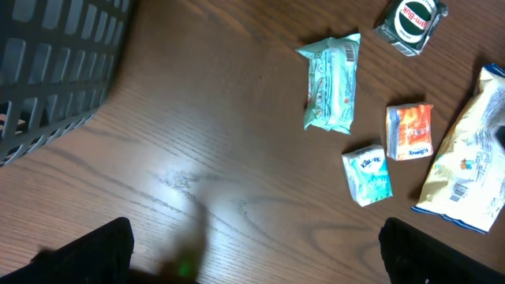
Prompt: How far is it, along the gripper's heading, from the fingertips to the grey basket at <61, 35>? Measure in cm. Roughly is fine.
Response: 11 centimeters

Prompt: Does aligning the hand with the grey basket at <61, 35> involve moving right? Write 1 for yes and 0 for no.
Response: 0

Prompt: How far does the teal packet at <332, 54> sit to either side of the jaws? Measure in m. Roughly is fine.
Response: right by 0.09 meters

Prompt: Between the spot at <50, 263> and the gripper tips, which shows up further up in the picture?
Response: the gripper tips

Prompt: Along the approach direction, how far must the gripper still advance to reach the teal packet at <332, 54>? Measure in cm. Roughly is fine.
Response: 24 centimeters

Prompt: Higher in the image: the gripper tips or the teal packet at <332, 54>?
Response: the teal packet at <332, 54>

